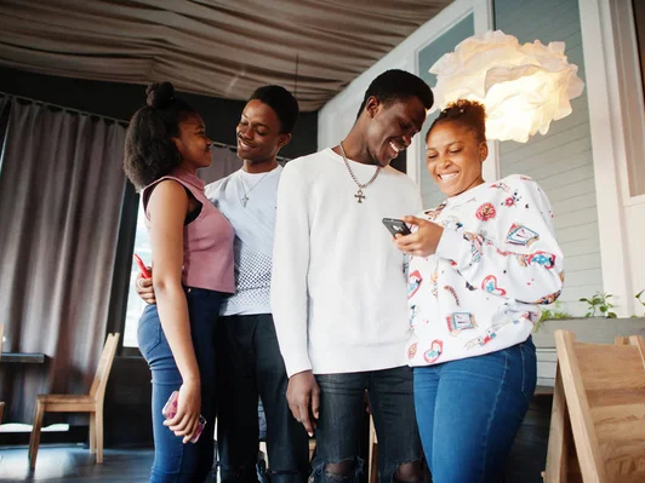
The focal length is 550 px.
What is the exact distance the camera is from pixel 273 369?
112cm

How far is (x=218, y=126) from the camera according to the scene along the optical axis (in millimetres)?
5344

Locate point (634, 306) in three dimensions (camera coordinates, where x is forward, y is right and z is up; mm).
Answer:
(2610, 1466, -308)

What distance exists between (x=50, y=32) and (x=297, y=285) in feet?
12.6

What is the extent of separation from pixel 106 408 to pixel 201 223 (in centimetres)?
385

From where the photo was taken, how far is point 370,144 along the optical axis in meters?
1.18

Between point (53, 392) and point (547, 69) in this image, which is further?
point (53, 392)

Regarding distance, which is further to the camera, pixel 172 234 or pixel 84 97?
pixel 84 97

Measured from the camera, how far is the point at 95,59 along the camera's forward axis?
433 centimetres

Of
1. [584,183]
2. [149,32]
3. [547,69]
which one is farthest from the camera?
[149,32]

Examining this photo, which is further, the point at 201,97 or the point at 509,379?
the point at 201,97

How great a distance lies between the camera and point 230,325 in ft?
3.86

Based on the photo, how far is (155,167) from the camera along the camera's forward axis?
1188mm

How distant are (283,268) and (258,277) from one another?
199mm

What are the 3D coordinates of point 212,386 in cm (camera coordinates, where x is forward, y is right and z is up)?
(105, -21, -28)

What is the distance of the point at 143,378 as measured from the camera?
456cm

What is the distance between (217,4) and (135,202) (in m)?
1.97

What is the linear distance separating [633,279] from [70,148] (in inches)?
165

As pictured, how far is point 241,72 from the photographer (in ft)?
15.4

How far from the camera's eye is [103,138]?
4.67 meters

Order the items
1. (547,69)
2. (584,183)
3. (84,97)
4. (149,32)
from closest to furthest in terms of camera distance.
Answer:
(547,69) → (584,183) → (149,32) → (84,97)

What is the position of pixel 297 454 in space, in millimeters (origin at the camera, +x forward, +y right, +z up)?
(1078, -49, -422)
